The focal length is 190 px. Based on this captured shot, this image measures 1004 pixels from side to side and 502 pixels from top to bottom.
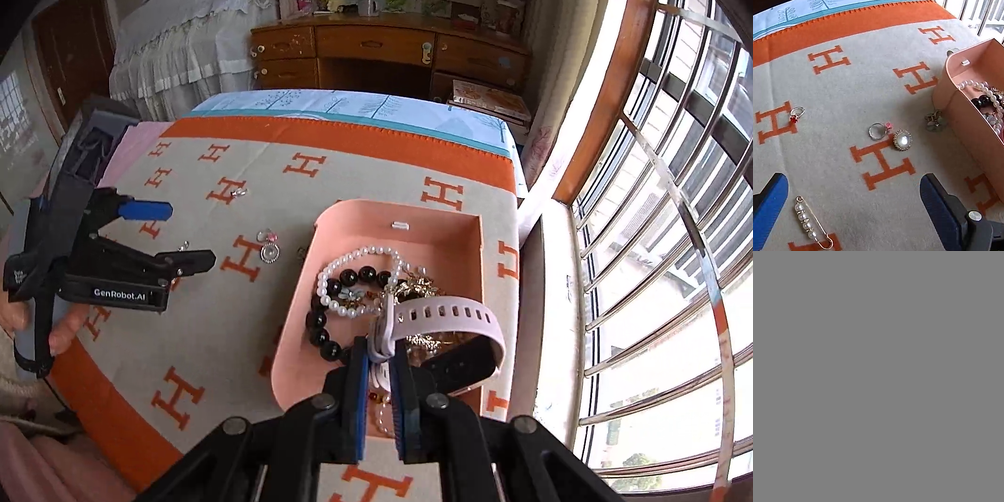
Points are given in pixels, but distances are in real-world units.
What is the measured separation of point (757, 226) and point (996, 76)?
301mm

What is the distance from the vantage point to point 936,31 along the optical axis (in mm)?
275

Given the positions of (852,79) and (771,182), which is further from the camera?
(852,79)

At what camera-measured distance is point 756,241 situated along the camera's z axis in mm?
57

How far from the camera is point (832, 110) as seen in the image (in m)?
0.195

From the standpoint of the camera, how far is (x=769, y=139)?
6.88 inches

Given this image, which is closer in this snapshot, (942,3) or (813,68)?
(813,68)

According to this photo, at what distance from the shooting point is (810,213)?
146 millimetres

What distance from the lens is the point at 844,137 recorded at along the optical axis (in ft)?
0.595

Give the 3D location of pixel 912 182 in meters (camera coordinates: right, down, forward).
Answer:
(0.031, 0.051, 0.165)

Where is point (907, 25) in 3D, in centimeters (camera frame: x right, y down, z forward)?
(5.1, -16.1, 27.6)

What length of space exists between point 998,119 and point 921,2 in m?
0.282

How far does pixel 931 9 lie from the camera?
31.2 centimetres

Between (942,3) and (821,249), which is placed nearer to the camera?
(821,249)

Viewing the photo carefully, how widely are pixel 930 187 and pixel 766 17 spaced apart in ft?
1.369

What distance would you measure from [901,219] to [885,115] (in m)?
0.102

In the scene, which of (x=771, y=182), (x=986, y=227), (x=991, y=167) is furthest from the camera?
(x=991, y=167)

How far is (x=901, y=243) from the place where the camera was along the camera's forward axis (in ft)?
0.455

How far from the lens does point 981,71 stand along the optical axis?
0.235 metres

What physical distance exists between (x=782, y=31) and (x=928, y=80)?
24.7 cm

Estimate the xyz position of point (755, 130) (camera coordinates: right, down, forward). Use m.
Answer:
(-0.135, 0.006, 0.178)

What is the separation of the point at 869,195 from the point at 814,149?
0.223ft

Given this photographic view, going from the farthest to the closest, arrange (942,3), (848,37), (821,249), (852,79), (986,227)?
(942,3)
(848,37)
(852,79)
(821,249)
(986,227)
